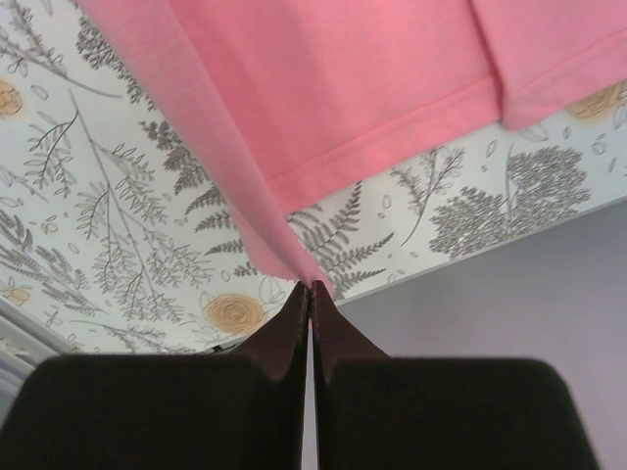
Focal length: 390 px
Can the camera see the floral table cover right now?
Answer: Yes.
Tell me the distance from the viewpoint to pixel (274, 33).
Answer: 16.0 cm.
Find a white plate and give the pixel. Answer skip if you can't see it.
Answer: skip
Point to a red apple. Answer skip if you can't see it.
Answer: skip
